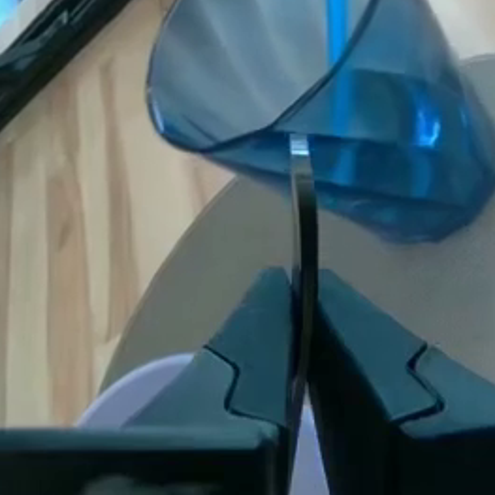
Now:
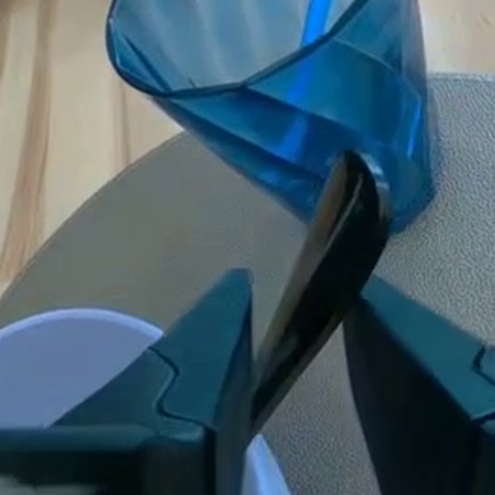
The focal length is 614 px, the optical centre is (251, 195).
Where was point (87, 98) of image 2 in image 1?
[157, 151]
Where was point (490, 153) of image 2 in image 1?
out of view
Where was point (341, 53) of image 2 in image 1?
[360, 76]
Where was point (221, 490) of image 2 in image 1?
on the gripper
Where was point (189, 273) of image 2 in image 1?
hidden
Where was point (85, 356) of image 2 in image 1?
hidden
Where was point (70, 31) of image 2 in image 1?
[131, 91]
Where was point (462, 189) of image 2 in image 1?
out of view
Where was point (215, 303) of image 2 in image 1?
on the gripper
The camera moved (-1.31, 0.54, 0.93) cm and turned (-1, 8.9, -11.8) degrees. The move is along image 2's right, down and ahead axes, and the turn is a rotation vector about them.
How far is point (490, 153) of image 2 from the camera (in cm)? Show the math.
Match in image 1: out of view, so can't triangulate
Depth: about 23.1 cm
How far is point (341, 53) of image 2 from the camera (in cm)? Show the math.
Match in image 1: (360, 76)
Lens distortion: small
Without the rotation = (360, 76) rotated by (1, -8.9, 11.8) degrees = (287, 82)
Shift in x = 287 - 341 = -54 px
Pixels from centre = 287 - 251 = 36 px
Depth = (focal length * move right - pixels from centre * move ahead) / shift = (614 * (-1.31) - 36 * 0.93) / (-54) = (-804.34 - 33.48) / (-54) = -837.82 / (-54) = 15.5 cm
